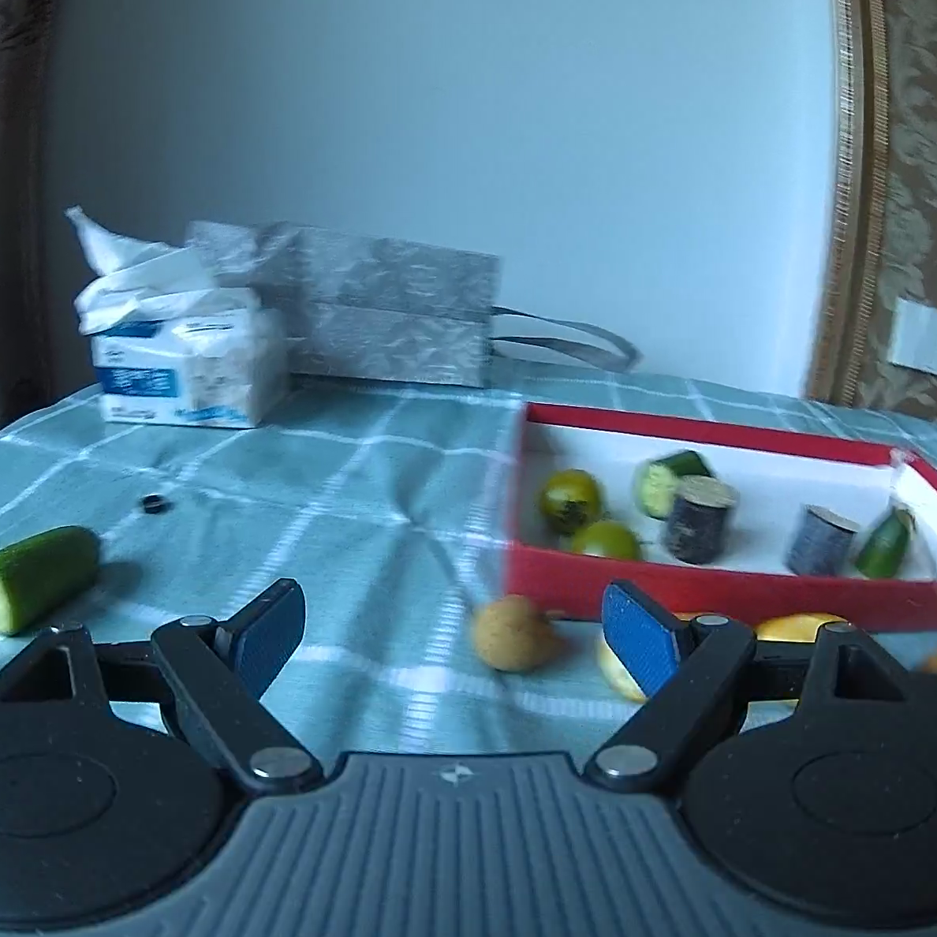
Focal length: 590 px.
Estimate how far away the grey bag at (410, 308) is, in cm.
50.8
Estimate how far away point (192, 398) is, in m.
0.391
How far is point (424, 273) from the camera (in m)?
0.488
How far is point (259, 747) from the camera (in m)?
0.062
